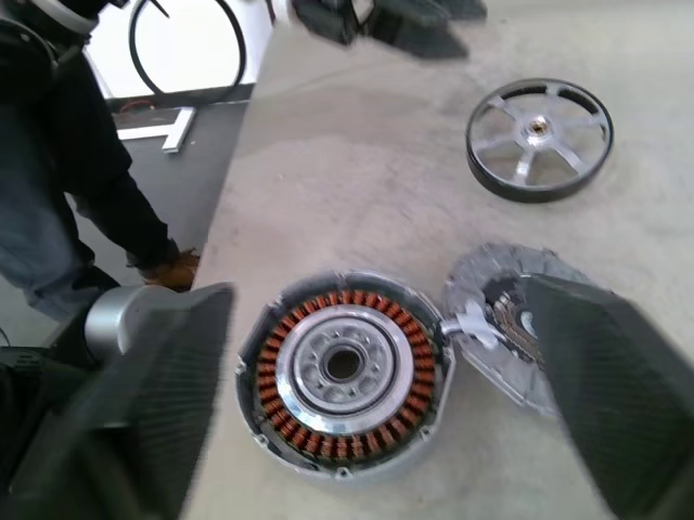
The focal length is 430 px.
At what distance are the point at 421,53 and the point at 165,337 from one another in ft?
0.823

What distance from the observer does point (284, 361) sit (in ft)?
0.573

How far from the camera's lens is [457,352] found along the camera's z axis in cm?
19.5

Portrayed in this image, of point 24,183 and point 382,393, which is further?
point 24,183

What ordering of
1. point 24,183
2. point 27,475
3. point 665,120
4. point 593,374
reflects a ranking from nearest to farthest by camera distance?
point 27,475 < point 593,374 < point 665,120 < point 24,183

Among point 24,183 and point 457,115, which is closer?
point 457,115

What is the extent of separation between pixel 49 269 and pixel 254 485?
681 mm

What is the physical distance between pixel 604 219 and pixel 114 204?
2.820 feet

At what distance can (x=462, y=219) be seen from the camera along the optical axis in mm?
245

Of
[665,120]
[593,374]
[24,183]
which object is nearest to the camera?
[593,374]

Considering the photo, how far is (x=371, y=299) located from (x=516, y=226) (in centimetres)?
10.3

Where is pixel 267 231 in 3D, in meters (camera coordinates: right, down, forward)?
(-0.046, -0.016, 0.258)

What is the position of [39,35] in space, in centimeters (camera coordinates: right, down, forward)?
(-21.0, -15.4, 29.1)

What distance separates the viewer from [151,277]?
1031mm

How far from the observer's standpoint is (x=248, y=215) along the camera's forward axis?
0.268 meters

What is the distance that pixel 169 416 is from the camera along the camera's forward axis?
6.9cm

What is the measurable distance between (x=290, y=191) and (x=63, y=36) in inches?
7.93

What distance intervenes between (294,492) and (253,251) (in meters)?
0.129

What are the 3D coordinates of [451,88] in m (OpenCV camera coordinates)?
(0.081, -0.128, 0.320)

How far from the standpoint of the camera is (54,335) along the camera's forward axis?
33.5 cm

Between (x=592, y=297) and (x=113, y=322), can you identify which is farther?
(x=113, y=322)

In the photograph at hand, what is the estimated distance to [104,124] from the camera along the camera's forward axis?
0.734 metres

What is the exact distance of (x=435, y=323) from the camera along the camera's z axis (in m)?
0.175
